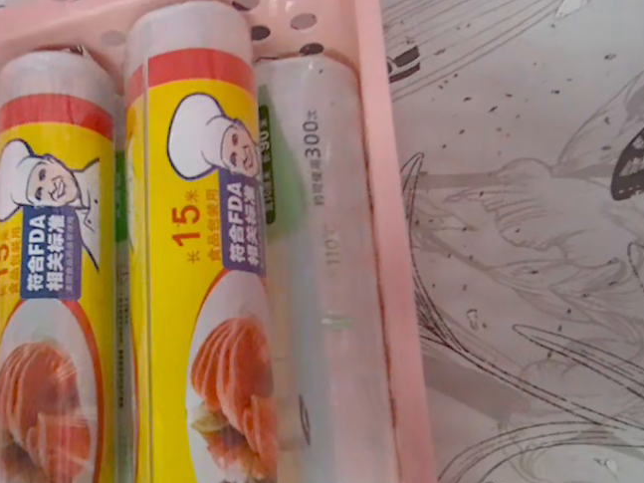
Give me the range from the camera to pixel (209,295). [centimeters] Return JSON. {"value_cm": 17.4}
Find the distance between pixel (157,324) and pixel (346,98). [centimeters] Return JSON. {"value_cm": 9.6}
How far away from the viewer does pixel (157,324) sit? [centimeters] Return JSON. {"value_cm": 17.2}
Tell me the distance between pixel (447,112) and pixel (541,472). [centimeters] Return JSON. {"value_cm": 11.8}
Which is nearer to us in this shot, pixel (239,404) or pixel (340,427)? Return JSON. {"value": "pixel (239,404)"}
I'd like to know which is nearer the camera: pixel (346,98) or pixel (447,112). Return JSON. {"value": "pixel (346,98)"}
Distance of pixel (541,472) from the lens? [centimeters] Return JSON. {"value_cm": 22.8}
